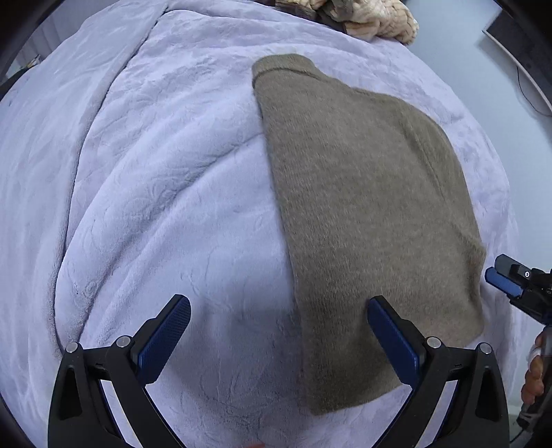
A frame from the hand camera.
Prompt: Please report the distance between the lens and the olive-brown knitted sweater at (373, 214). I need it in cm. Answer in a sentence.
Response: Its depth is about 13.4cm.

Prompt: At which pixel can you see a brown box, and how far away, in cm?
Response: No brown box in view, so I can't say.

Prompt: Give a pixel on the pale lilac plush blanket, and its distance along the optical axis in cm.
Response: (155, 192), 14.7cm

Prompt: Estimate depth: the surface at (396, 136). I need it in cm. Tell me briefly.
Response: Looks like 16.4cm.

